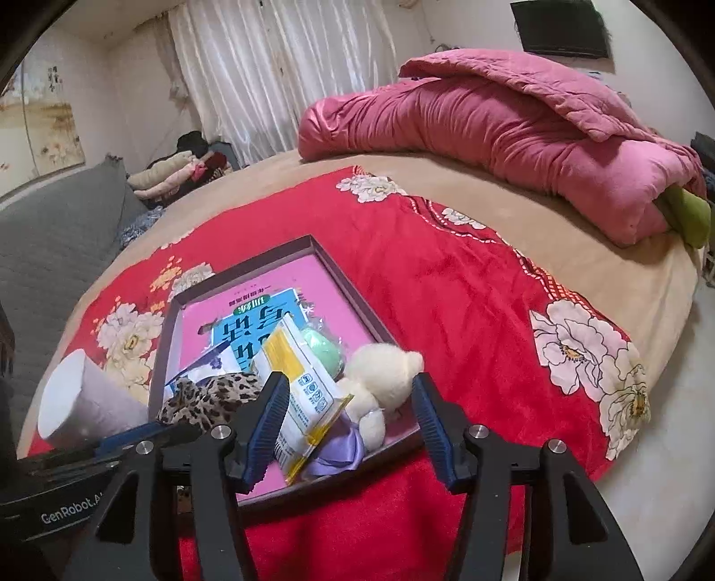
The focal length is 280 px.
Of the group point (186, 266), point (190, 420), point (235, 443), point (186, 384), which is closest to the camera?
point (235, 443)

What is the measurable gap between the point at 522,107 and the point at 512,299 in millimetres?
411

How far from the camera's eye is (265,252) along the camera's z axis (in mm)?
366

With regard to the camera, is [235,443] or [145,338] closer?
[235,443]

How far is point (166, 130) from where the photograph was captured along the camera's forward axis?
6.002 ft

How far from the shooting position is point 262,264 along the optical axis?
37.1 centimetres

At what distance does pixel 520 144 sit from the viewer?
0.36 meters

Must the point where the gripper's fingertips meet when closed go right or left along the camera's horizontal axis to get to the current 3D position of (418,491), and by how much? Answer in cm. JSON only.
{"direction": "right", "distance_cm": 3.9}

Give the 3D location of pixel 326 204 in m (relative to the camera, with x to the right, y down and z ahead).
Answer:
(-0.054, -0.207, 0.538)

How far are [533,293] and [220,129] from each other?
2.90 m

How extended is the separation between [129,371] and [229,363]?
237mm

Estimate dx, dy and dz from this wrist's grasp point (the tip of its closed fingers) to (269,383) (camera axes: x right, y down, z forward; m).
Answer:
(-0.037, -0.004, -0.019)

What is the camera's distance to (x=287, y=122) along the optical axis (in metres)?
2.30

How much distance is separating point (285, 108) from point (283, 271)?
273.1cm

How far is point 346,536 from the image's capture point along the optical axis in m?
0.12

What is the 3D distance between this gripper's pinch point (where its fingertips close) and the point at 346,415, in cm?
3.5

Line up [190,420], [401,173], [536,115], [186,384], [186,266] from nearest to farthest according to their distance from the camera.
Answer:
1. [190,420]
2. [186,384]
3. [536,115]
4. [186,266]
5. [401,173]

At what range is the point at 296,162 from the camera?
1.09 meters

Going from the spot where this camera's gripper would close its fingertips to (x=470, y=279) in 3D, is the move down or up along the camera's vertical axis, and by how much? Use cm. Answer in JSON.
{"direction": "up", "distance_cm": 6.4}

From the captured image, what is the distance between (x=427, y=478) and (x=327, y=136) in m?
1.09

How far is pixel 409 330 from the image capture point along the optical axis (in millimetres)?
237

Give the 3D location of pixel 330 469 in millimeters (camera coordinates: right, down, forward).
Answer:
(-13, 92, 136)

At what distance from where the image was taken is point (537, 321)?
0.21 meters

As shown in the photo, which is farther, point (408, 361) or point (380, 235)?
point (380, 235)

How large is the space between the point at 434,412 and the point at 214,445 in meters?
0.07

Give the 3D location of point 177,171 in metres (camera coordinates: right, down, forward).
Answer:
(-1.225, -0.937, 1.462)

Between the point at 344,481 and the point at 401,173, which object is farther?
the point at 401,173
